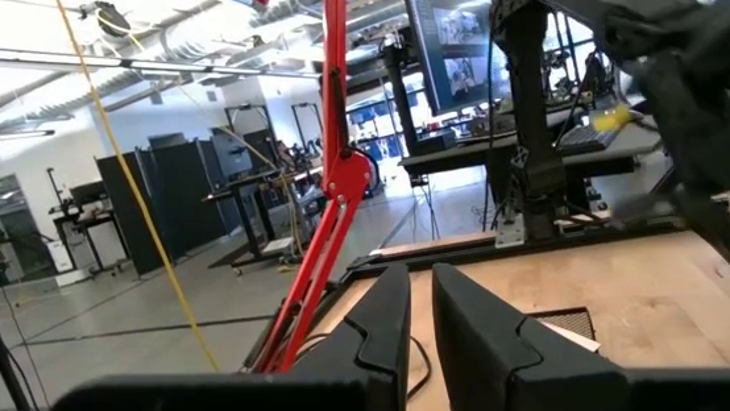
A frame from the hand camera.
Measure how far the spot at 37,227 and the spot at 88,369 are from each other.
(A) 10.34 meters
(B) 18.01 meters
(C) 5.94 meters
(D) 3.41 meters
(D)
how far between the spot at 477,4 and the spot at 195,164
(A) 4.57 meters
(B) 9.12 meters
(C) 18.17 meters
(A)
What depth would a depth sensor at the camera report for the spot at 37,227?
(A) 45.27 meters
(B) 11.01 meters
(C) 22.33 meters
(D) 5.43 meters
(D)
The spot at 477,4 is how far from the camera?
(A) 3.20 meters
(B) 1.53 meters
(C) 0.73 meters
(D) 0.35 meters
(B)
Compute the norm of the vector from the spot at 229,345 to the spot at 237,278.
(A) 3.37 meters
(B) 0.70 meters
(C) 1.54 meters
(C)
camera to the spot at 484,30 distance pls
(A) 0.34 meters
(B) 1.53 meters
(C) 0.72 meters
(B)
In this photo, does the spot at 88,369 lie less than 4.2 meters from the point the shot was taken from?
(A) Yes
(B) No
(A)
